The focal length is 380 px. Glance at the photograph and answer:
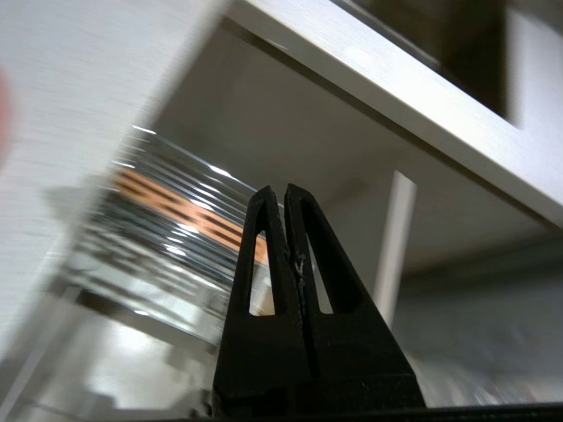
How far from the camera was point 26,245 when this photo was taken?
304 mm

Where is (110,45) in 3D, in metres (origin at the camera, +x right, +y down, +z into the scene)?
(-0.184, -0.178, 0.397)

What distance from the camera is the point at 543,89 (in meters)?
0.745

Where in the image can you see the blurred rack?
(162, 228)

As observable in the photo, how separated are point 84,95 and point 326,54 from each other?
33.0cm

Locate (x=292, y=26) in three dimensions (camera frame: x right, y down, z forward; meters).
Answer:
(0.013, -0.253, 0.527)

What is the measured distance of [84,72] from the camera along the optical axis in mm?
376

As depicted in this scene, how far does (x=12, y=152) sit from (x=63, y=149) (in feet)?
0.136

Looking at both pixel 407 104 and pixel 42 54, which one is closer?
pixel 42 54

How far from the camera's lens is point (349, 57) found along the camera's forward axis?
55.0 centimetres

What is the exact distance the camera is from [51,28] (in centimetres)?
37.7

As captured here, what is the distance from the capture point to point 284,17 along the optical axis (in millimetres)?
526

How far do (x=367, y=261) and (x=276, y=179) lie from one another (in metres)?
0.301

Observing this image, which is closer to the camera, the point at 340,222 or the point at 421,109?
the point at 421,109

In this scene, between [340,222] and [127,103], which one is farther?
[340,222]

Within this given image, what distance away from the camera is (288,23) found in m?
0.526

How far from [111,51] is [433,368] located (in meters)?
1.250

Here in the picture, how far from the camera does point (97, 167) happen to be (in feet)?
1.143
